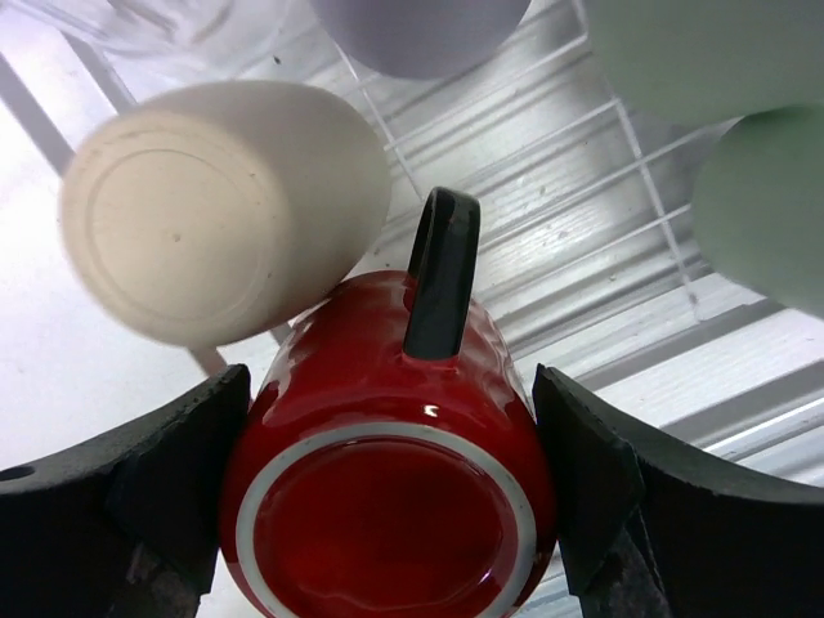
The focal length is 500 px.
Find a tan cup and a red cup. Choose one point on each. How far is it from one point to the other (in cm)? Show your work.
Tan cup: at (206, 206), depth ≈ 10.7 cm
Red cup: at (386, 502), depth ≈ 10.5 cm
Offset across the image ≈ 7.3 cm
Depth offset = 10.7 - 10.5 = 0.2 cm
Total distance = √(offset across the image² + depth offset²) = √(7.3² + 0.2²) = 7.3 cm
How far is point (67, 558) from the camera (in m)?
0.07
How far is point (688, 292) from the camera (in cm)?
26.9
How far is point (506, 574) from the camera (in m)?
0.11
